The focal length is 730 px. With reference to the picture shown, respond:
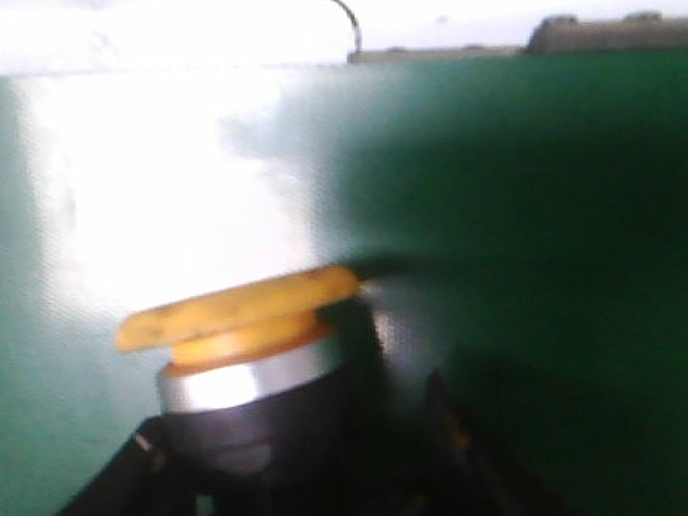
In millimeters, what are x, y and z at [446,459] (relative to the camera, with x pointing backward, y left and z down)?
(-108, -15, 29)

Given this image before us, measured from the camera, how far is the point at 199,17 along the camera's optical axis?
146 mm

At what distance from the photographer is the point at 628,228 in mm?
135

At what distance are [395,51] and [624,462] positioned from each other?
0.282 ft

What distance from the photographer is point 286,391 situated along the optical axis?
102mm

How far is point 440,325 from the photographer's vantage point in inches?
5.42

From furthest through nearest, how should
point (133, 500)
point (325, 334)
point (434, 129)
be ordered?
point (434, 129), point (325, 334), point (133, 500)

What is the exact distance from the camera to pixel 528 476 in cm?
9.5

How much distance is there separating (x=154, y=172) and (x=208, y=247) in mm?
18

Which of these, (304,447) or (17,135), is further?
(17,135)

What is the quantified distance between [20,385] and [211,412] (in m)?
0.064

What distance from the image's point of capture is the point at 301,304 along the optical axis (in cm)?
10.6

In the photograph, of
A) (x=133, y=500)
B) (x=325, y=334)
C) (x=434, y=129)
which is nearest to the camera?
(x=133, y=500)

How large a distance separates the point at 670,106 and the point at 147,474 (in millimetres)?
106

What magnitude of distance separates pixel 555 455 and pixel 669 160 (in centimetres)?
5.6

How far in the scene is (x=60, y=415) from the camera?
14.3 cm

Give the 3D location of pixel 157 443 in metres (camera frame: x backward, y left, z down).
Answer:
(-0.104, 0.027, 0.027)

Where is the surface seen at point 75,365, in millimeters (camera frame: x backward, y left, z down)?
(-143, 53, 21)

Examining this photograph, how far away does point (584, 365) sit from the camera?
13.7 cm

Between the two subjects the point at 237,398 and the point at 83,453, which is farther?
the point at 83,453

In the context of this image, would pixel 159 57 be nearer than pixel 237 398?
No

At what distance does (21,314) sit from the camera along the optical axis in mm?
143

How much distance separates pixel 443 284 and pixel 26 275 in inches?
3.22
